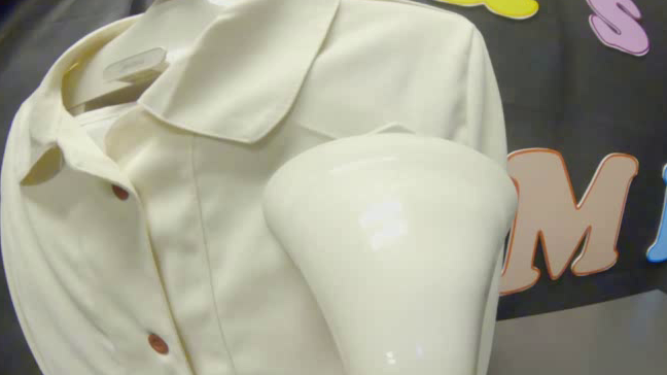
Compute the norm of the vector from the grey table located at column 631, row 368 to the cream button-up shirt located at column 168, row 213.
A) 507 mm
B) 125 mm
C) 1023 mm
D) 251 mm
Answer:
A) 507 mm
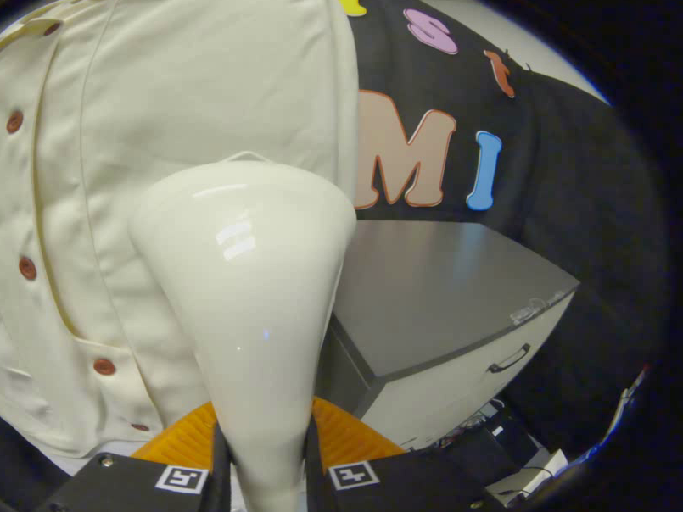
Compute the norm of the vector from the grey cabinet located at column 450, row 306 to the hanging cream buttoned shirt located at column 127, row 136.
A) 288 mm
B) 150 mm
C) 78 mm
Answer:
A) 288 mm
